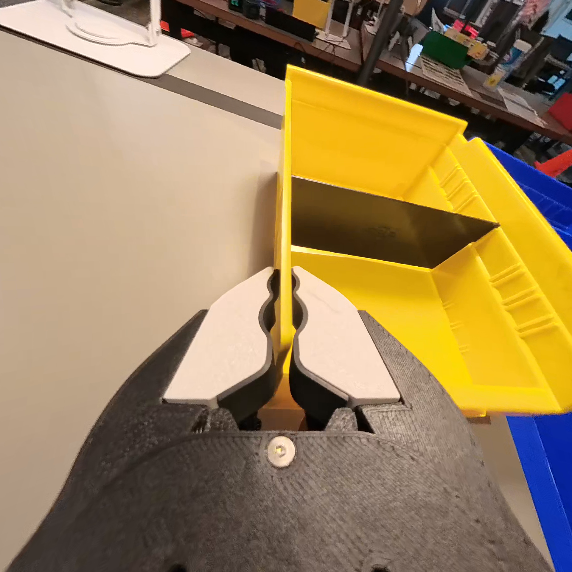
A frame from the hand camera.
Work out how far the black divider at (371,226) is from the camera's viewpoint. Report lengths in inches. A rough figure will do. 9 in
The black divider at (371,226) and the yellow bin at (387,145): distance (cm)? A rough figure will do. 14 cm
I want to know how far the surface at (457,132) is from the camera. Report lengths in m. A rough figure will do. 0.27 m
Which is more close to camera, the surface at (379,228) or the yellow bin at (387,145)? the surface at (379,228)
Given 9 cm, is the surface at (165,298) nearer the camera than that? no
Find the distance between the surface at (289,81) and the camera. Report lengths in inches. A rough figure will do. 9 in
